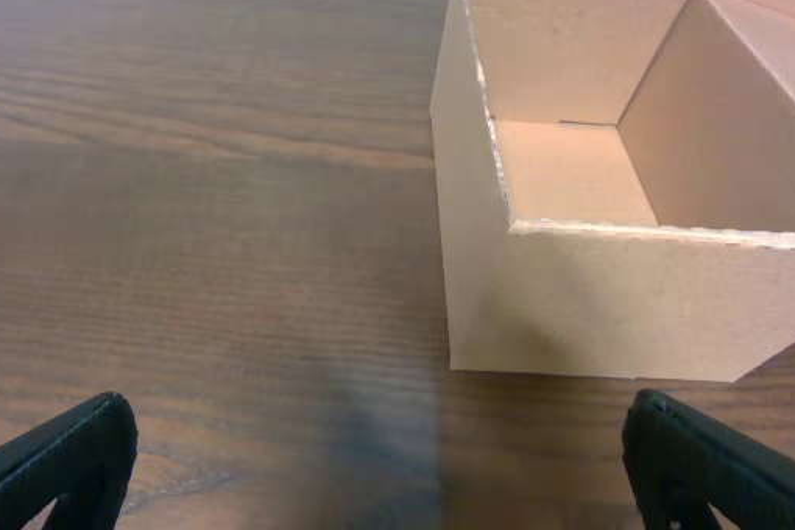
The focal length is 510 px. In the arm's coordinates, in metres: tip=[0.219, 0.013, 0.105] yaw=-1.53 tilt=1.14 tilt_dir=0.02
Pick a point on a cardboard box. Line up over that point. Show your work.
Cardboard box: at (653, 106)
Going straight down, the gripper lands: below the image
Error right in the image ≈ 0.174 m
Error up in the image ≈ 0.234 m
Image right, in the arm's axes = (cos(yaw), sin(yaw)) = (cos(-1.53), sin(-1.53)) = (0.041, -0.999)
Image up, in the arm's axes = (-sin(yaw), cos(yaw)) = (0.999, 0.041)
Move = error right * image right + error up * image up = 0.174 * (0.041, -0.999) + 0.234 * (0.999, 0.041) = (0.241, -0.164) m
New position = tip + move = (0.219, 0.013) + (0.241, -0.164) = (0.460, -0.151) m
Distance to move = sqrt(0.241^2 + (-0.164)^2) = 0.292 m
Lined up to begin with (within 0.02 m)? 0.292 >= 0.02, so no
